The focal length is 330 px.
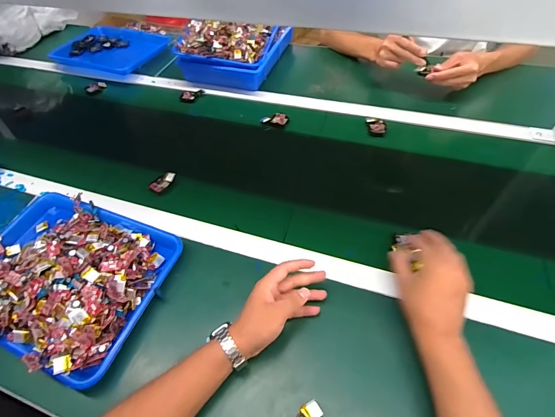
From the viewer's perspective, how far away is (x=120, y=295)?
48.2cm

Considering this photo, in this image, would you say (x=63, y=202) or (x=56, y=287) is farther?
(x=63, y=202)

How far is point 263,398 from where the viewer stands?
1.405 ft

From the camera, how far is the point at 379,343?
18.33 inches

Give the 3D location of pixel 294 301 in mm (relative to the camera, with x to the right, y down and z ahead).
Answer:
(20, 123, 441)

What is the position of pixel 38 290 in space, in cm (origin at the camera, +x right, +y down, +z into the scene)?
(-33.8, 11.5, 44.2)

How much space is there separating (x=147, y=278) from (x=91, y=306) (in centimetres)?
9.1

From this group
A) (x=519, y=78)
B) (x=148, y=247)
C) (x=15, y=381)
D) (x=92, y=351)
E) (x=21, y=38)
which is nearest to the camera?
(x=92, y=351)

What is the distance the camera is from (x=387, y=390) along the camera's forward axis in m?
0.44

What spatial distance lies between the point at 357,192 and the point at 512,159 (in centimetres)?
48.9

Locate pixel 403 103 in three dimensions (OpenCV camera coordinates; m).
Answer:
(0.327, -0.277, 0.881)

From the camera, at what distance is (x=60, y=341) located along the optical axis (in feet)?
1.41

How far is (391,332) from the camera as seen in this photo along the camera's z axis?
0.47 metres

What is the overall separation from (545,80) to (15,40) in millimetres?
1491

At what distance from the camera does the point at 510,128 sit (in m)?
0.74

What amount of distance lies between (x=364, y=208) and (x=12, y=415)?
1.09 meters

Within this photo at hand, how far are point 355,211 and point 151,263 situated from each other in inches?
33.65

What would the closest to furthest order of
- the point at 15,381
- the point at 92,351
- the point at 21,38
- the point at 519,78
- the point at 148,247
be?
the point at 92,351, the point at 148,247, the point at 15,381, the point at 519,78, the point at 21,38

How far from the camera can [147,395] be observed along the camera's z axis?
0.38m

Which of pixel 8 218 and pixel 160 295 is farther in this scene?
pixel 8 218

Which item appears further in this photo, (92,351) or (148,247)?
(148,247)

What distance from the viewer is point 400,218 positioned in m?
1.17

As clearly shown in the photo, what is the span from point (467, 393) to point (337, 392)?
0.482 feet
